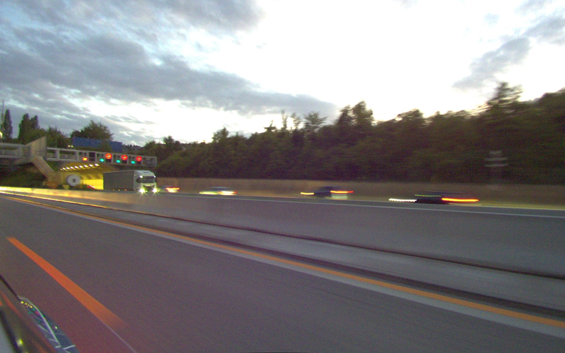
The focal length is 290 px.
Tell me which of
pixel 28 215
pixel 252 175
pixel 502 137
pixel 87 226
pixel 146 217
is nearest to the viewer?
pixel 87 226

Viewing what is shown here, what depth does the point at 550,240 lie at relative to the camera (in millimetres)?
4170

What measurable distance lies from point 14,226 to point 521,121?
41.0m

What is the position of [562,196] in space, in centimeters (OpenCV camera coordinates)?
(2290, 160, 2363)

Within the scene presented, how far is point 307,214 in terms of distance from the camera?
6.97m

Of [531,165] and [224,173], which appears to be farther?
[224,173]

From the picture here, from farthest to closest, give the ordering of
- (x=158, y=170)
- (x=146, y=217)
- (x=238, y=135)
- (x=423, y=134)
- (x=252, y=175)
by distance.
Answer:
(x=158, y=170)
(x=238, y=135)
(x=252, y=175)
(x=423, y=134)
(x=146, y=217)

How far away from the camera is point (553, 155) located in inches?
1095

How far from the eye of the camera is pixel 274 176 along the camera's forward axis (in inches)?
1904

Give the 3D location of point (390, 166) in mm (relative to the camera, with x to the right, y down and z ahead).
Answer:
(13940, -1112, 36411)

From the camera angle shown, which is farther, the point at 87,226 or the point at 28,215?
the point at 28,215

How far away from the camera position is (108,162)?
7120cm

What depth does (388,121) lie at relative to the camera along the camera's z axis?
48.6m

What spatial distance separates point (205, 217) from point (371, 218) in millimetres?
5595

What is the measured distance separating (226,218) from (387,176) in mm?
31101

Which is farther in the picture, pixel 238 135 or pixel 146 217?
pixel 238 135

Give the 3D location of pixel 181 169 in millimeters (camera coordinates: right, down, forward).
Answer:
(-22756, -1345, 69038)

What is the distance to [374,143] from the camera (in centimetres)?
3801

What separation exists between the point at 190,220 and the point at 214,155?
5647 centimetres

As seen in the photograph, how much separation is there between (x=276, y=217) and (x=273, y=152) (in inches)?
1767

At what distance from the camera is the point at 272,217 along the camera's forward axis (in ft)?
25.2

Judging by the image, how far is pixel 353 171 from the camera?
4091 centimetres

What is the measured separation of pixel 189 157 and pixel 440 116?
57059 millimetres
